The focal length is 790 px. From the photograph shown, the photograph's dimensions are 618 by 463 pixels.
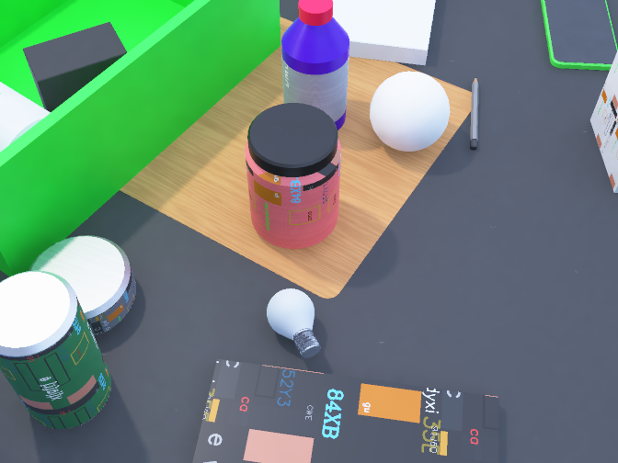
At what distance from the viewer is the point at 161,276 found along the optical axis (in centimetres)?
67.1

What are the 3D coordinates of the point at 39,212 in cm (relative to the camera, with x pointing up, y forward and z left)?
(1.6, 65.0, 22.5)

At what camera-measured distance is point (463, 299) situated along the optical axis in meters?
0.66

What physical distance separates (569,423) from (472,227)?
0.628ft

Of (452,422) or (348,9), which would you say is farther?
(348,9)

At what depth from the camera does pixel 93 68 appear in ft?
2.32

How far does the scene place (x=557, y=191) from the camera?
729 mm

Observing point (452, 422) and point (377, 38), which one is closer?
point (452, 422)

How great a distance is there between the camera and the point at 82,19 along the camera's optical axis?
34.63 inches

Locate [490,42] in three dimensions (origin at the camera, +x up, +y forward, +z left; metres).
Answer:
(0.205, 0.857, -0.196)

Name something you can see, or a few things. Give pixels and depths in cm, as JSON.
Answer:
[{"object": "bottle", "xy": [316, 60], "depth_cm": 69.5}, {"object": "ball", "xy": [409, 111], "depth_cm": 70.3}, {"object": "bulb", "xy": [294, 320], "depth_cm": 60.9}, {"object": "can", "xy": [45, 348], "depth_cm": 49.6}]

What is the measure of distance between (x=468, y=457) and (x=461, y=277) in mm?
164

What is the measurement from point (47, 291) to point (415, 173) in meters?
0.37

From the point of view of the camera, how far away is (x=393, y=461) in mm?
561

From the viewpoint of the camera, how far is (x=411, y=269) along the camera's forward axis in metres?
0.68

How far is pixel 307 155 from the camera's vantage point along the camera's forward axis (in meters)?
0.61

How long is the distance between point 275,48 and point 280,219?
10.73 inches
